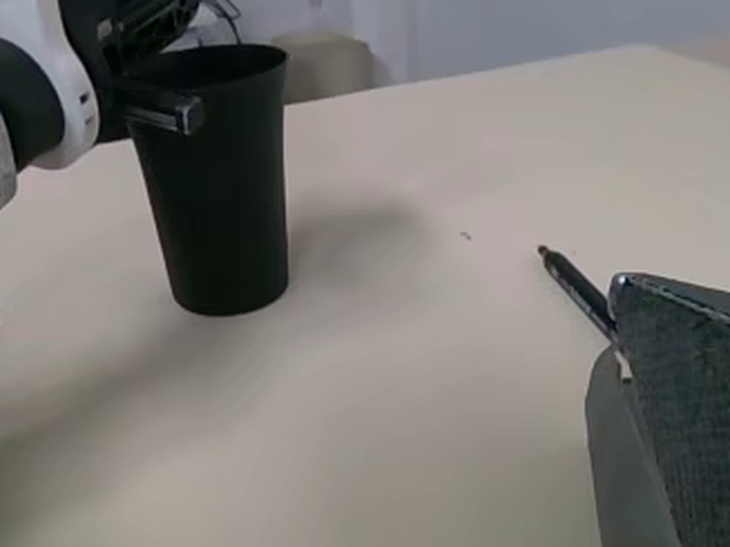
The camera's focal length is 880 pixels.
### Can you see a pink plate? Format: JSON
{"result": false}

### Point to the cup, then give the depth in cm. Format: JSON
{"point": [217, 179], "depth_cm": 37}

